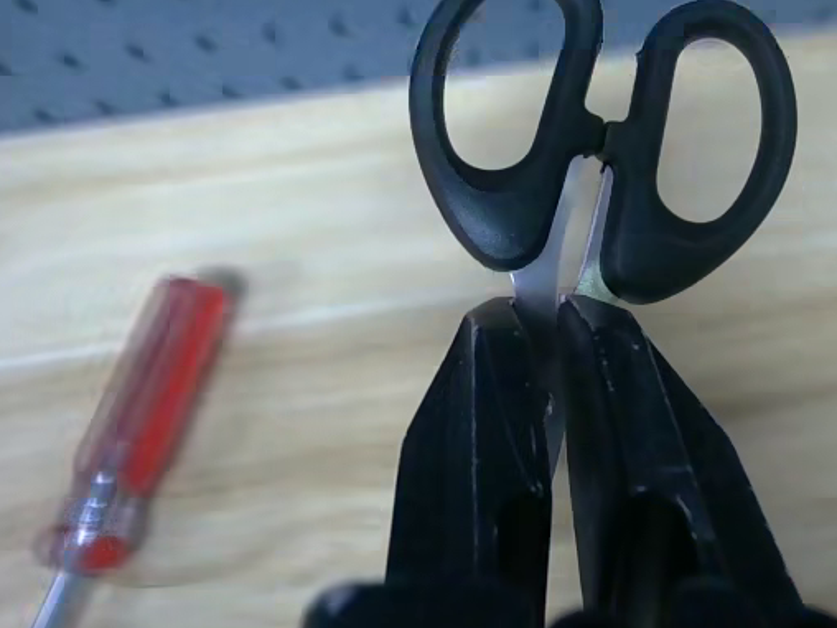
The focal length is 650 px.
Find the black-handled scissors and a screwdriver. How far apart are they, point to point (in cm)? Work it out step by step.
Black-handled scissors: at (498, 211), depth ≈ 9.6 cm
Screwdriver: at (114, 528), depth ≈ 17.0 cm
Difference in the image plane ≈ 12.7 cm
Depth difference = 17.0 - 9.6 = 7.4 cm
Total distance = √(difference in the image plane² + depth difference²) = √(12.7² + 7.4²) = 14.7 cm
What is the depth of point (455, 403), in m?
0.075
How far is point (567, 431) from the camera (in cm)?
8.5
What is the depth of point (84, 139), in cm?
24.4
